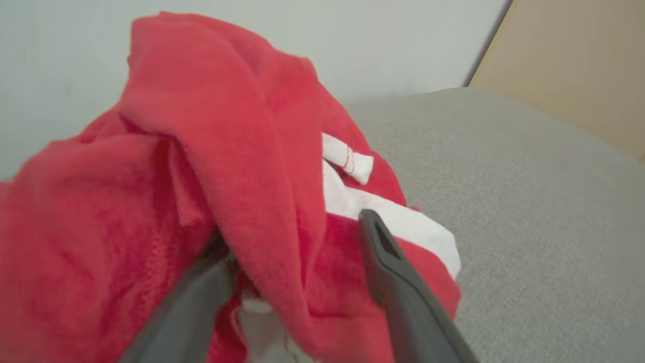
Operator: Along the viewing direction, how far away is pixel (410,66) in inches?
Robot: 29 inches
Operator: How far is pixel (371,45) from where the picture was taken in inches?
Robot: 23 inches
Operator: how far away is pixel (577,89) from the camera in this shot
(in inches)
Robot: 28 inches
